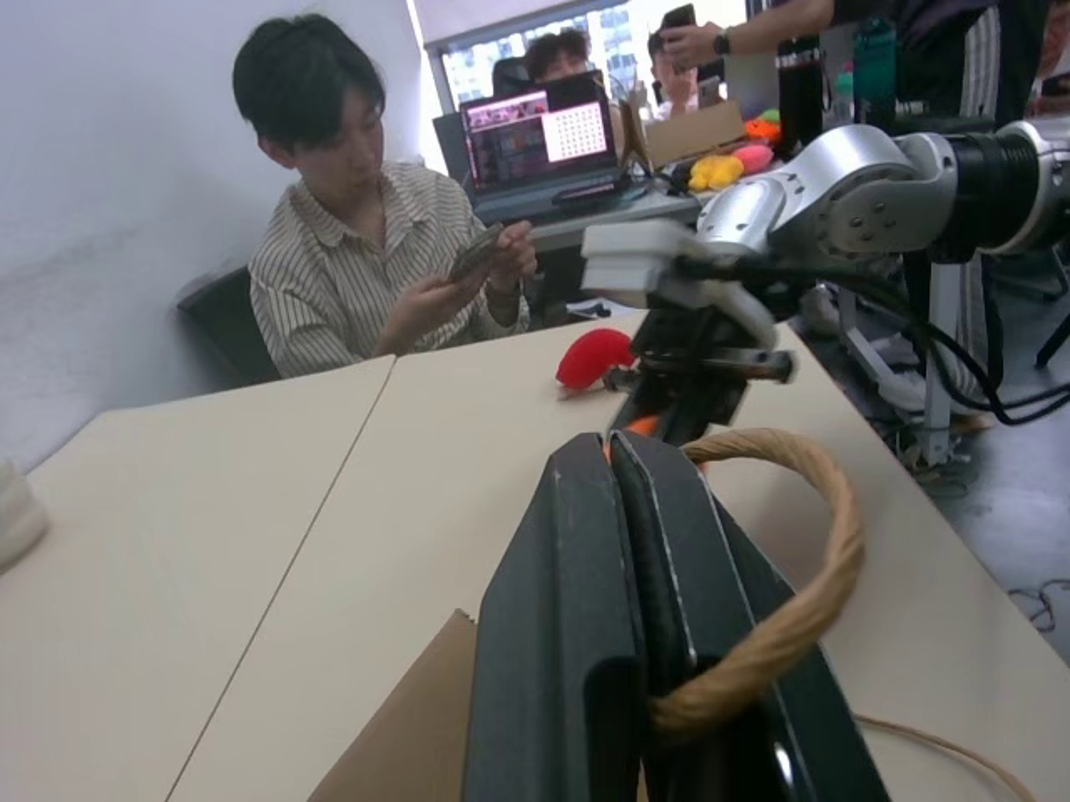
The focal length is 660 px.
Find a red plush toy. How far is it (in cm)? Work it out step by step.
Pixel: (604, 350)
Endpoints: (582, 337), (602, 377)
Span in pixels = √((602 − 582)² + (377 − 337)²) = 45 px
Real span ≈ 4.0 cm
Depth = focal length × real span / span in pixels = 660 × 4.0 / 45 = 58.7 cm
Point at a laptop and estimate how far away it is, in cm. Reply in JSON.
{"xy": [540, 141], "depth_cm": 138.9}
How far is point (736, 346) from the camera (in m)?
0.319
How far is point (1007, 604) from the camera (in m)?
0.301
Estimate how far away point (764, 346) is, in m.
0.326
